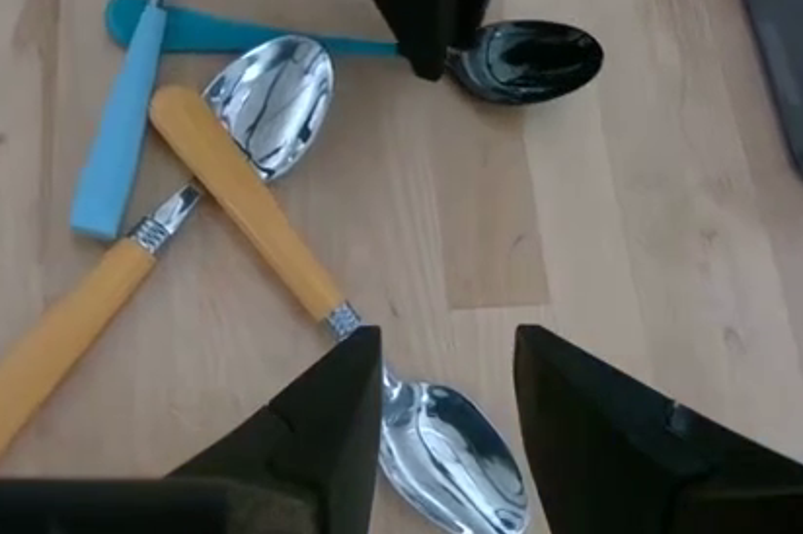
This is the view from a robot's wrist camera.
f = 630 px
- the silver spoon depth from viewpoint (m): 0.205
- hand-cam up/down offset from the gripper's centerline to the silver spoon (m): 0.083 down
